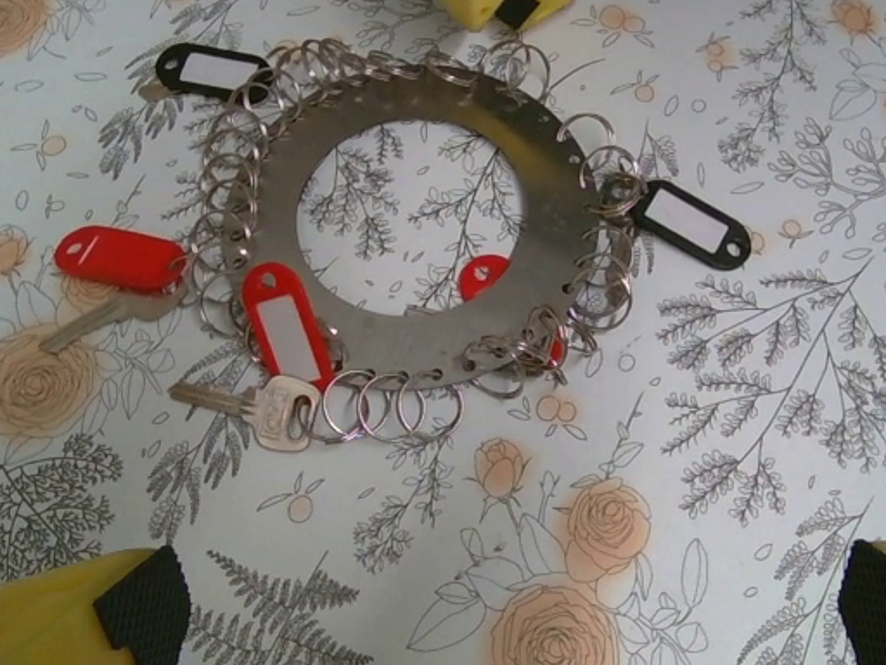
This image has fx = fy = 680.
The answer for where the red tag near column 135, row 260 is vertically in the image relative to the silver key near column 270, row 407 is up.
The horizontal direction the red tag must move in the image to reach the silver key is right.
